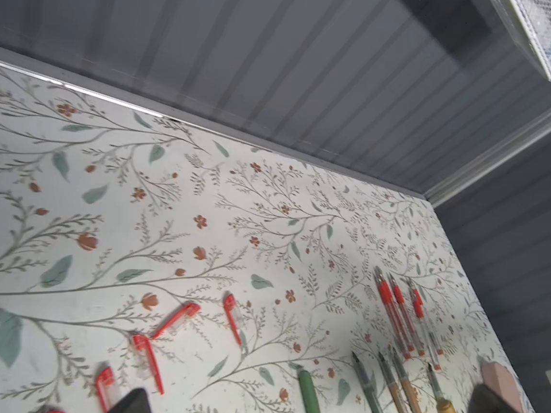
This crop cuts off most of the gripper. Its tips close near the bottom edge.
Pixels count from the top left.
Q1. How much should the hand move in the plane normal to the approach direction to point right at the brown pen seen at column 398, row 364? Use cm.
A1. 13.7 centimeters right / 31.0 centimeters down

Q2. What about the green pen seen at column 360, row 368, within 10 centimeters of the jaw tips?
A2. no

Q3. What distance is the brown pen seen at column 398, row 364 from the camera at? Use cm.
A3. 48.1 centimeters

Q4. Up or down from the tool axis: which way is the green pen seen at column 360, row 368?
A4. down

